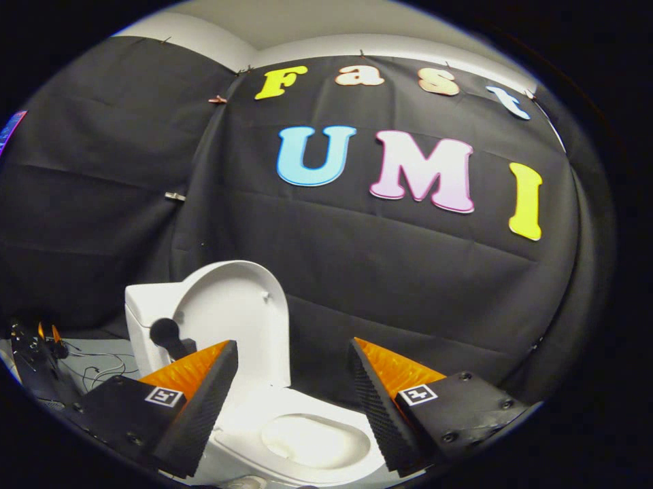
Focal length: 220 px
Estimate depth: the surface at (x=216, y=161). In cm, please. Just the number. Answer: 106.9
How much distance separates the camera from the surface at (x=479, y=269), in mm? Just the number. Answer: 624
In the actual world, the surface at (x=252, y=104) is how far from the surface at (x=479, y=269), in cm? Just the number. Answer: 154.5
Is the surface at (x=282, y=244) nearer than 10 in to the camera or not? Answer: No
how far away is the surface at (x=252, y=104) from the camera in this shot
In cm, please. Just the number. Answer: 109.5
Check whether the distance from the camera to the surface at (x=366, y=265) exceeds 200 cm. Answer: No
